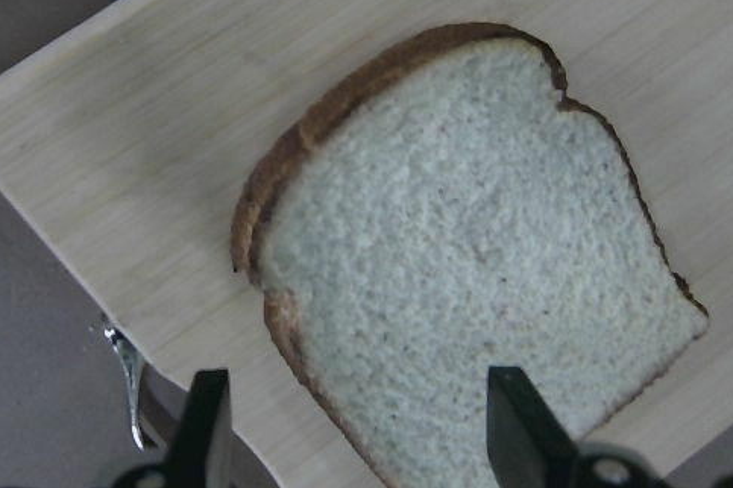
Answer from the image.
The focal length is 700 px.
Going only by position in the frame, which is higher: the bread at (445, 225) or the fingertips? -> the bread at (445, 225)
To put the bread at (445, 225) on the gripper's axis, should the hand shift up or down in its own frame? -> up
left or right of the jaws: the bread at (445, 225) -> right
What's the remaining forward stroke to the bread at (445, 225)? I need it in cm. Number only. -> 1.9
